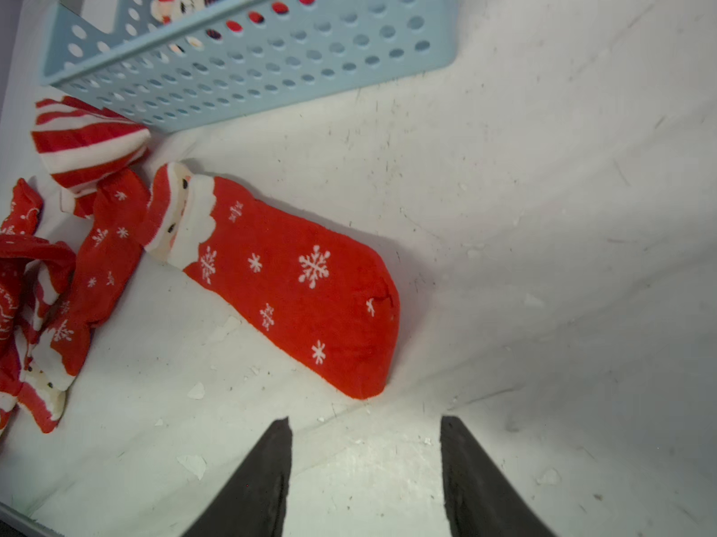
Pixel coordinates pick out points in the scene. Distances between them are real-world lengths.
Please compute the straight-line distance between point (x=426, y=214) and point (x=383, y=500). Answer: 150 mm
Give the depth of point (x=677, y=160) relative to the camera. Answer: 132 mm
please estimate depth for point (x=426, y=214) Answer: 176 mm
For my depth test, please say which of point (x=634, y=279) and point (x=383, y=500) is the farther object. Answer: point (x=383, y=500)
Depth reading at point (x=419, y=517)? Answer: 157 mm
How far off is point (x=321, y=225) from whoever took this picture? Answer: 196 mm
